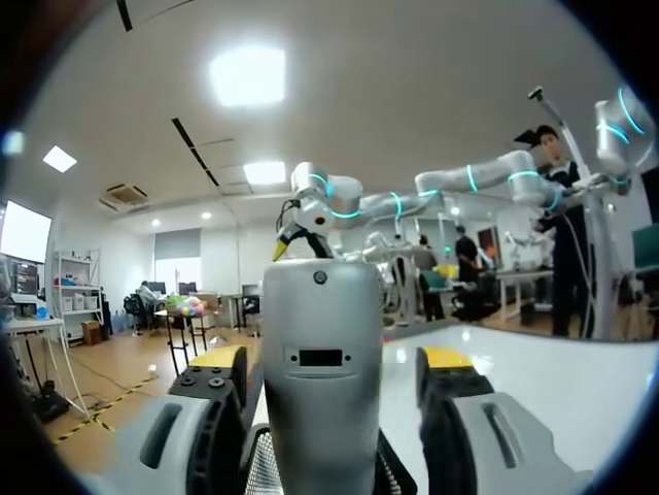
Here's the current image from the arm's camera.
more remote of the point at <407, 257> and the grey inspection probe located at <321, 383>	the point at <407, 257>
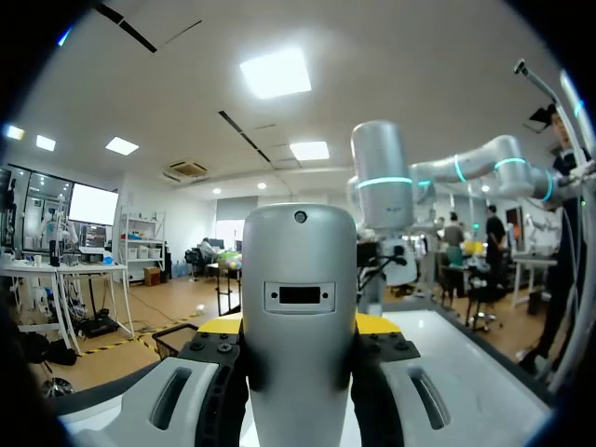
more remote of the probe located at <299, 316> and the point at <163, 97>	the point at <163, 97>
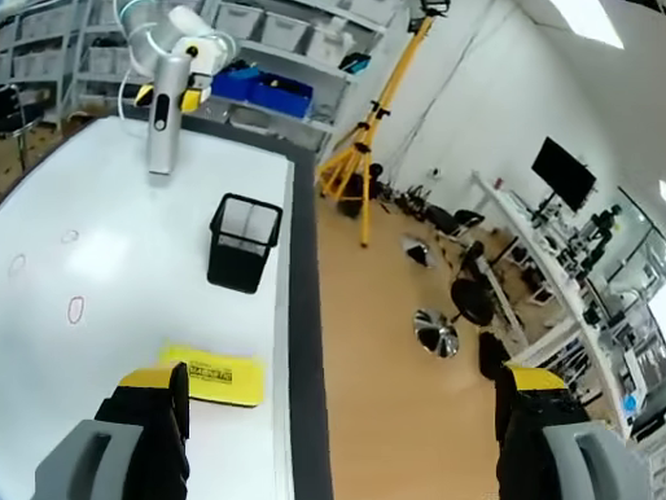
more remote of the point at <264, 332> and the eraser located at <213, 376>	the point at <264, 332>
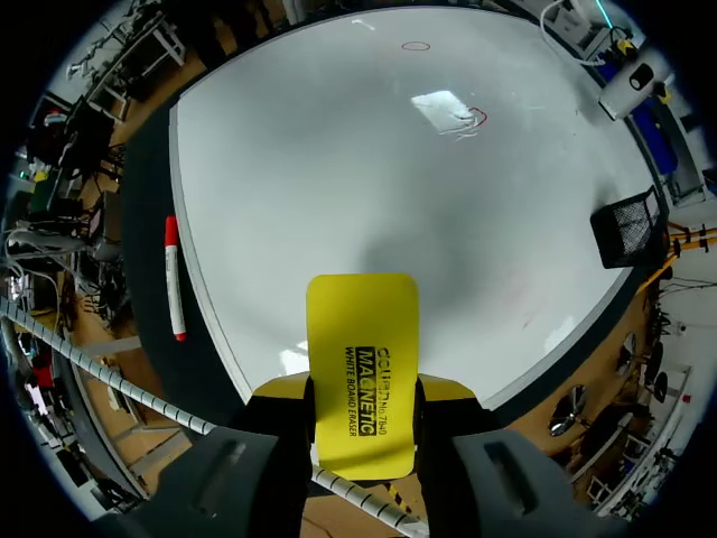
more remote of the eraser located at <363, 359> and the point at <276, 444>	the eraser located at <363, 359>
